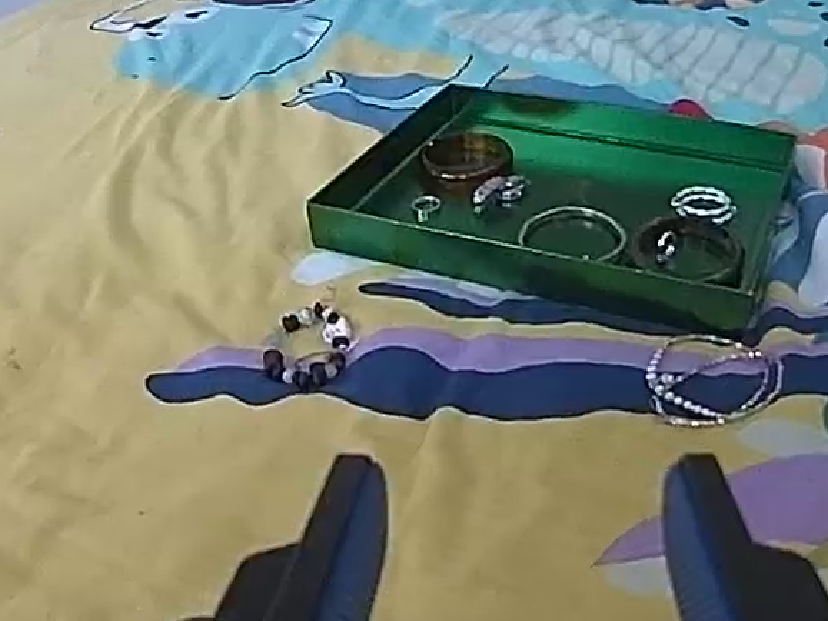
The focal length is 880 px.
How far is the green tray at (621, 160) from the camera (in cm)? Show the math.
Real size ≈ 31.1 cm
Edges: (350, 164), (769, 237)
Apparent size = √((769 − 350)² + (237 − 164)²) = 425 px
Depth = focal length × real size / apparent size = 880 × 31.1 / 425 = 64.4 cm
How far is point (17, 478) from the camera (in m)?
0.416
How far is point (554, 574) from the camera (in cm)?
36.6
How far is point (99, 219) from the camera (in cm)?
64.3
